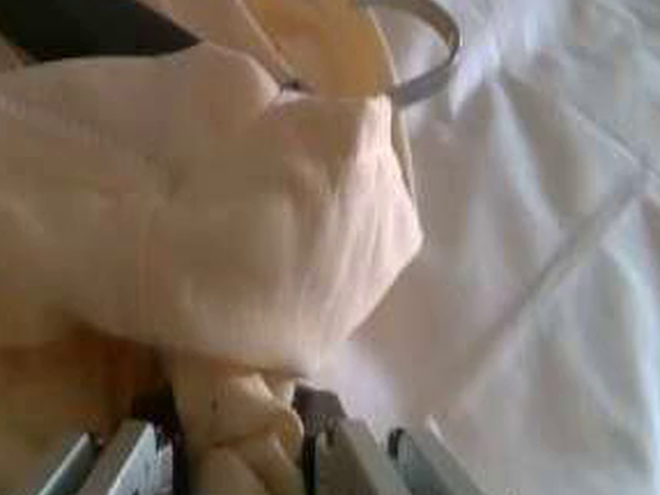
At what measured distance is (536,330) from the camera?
0.319 m

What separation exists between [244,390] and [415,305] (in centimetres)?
13.5

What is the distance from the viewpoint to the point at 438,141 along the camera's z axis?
0.369m

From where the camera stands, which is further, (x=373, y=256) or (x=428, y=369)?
(x=428, y=369)

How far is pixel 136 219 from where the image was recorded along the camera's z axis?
0.590 feet

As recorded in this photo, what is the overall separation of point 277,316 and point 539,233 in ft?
0.665

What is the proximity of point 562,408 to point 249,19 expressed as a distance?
167 millimetres

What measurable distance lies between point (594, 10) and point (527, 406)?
0.300m

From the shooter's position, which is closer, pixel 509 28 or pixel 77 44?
pixel 77 44

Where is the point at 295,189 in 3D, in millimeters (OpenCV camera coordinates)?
(-9, -11, 186)

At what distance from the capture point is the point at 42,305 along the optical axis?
0.593 feet

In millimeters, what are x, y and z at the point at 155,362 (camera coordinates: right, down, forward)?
(-46, 23, 192)

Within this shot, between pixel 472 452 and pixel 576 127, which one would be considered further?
pixel 576 127

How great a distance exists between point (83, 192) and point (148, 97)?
3.1 cm

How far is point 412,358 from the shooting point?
28.5 cm

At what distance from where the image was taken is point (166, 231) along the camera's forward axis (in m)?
0.178

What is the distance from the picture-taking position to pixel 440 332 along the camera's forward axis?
298mm

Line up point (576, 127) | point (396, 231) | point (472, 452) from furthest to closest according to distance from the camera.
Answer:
point (576, 127)
point (472, 452)
point (396, 231)

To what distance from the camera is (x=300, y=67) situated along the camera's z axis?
33.2cm

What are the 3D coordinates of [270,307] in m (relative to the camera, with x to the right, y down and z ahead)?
(-0.015, 0.011, 0.181)

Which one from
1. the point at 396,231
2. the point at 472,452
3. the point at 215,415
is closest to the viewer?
the point at 215,415

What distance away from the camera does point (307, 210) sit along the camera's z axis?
7.30 inches

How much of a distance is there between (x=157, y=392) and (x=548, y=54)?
33.9 centimetres
